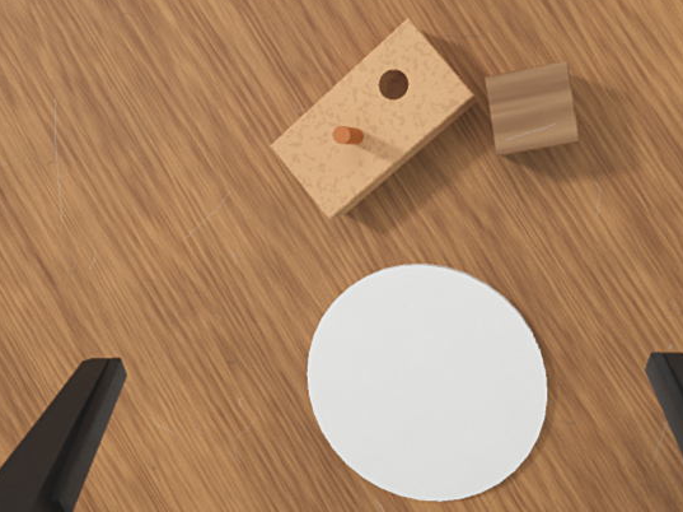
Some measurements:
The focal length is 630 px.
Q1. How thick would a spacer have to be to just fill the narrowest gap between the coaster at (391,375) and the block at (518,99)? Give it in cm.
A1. 4.2 cm

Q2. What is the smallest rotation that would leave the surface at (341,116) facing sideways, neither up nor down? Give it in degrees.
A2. 90 degrees

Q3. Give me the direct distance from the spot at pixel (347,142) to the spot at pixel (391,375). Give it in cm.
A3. 8.9 cm

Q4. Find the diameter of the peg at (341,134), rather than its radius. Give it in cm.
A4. 0.5 cm

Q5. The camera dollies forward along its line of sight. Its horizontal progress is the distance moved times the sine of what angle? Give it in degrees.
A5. 18 degrees

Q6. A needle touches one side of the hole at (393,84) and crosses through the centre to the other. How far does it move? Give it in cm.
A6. 1.0 cm

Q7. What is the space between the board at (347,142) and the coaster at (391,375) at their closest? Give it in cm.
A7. 2.4 cm

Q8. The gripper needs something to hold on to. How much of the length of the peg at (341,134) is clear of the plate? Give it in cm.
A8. 1.7 cm

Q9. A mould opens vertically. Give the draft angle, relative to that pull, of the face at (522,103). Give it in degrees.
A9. 90 degrees

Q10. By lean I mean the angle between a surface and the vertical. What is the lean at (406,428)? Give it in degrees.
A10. 90 degrees

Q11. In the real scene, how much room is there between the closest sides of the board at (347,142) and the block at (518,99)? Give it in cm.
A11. 0.4 cm

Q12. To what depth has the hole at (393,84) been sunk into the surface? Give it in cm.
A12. 1.4 cm

